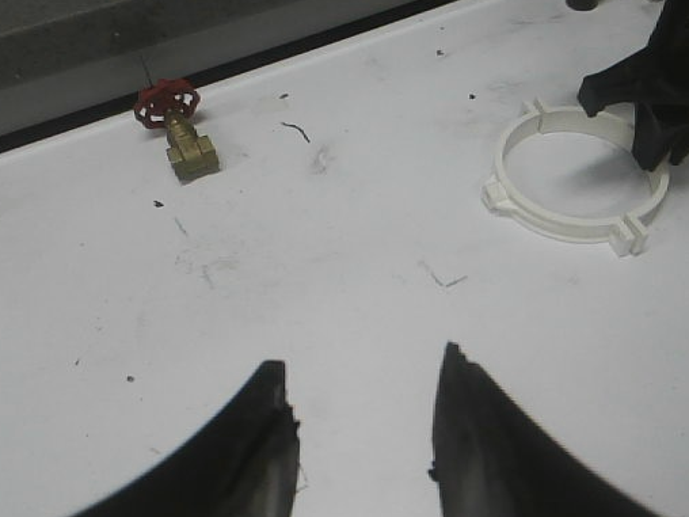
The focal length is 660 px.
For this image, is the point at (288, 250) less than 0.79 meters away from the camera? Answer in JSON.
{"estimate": true}
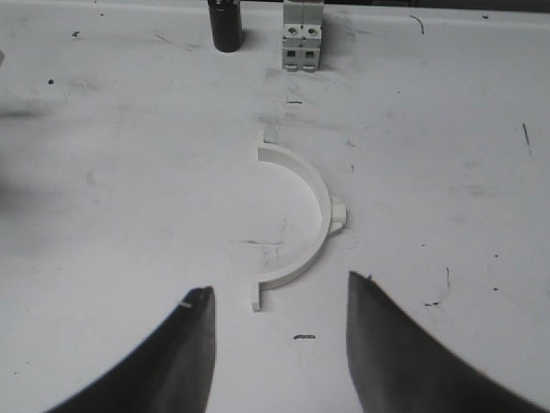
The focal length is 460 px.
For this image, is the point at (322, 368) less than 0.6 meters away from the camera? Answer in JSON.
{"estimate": true}
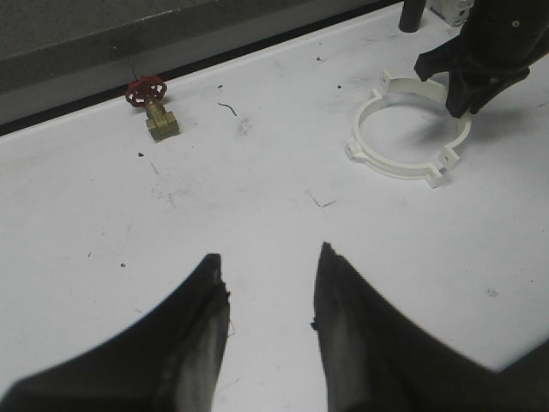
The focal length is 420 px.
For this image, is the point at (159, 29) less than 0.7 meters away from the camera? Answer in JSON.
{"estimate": true}
